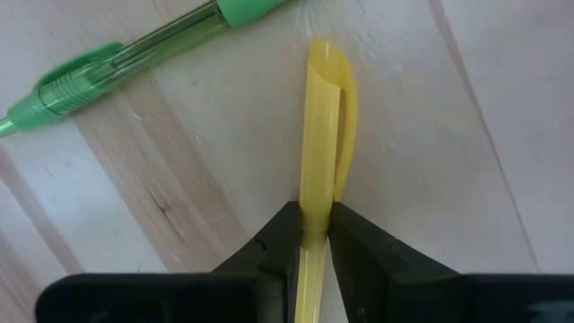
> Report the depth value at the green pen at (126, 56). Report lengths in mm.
89 mm or so.
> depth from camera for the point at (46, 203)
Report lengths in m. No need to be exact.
About 0.11 m.
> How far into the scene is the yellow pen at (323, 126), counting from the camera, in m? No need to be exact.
Maybe 0.09 m.
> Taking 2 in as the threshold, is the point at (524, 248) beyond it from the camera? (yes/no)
yes
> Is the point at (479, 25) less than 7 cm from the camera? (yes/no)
no
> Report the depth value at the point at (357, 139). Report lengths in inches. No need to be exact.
It's about 4 in away.
